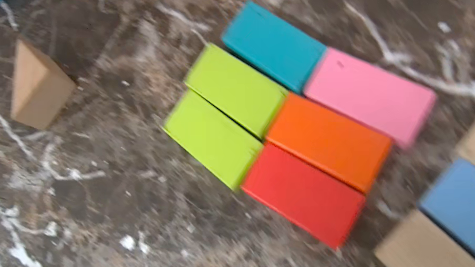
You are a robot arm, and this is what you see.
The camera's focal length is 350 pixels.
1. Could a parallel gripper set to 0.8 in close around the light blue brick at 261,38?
no
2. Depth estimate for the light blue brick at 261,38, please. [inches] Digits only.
8
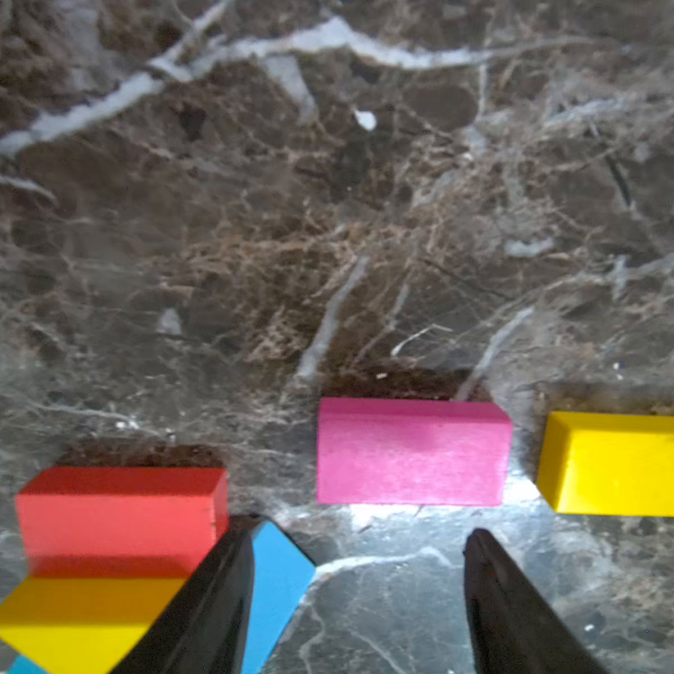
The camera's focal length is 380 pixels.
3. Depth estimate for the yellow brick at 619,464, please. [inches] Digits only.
5
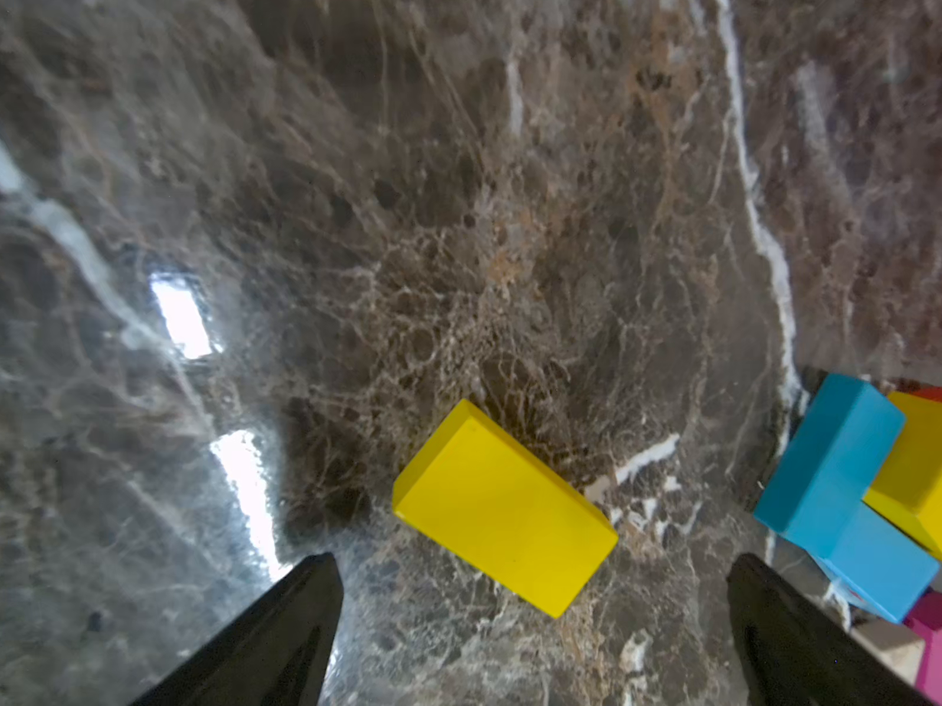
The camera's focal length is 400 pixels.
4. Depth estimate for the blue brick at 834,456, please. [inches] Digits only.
6
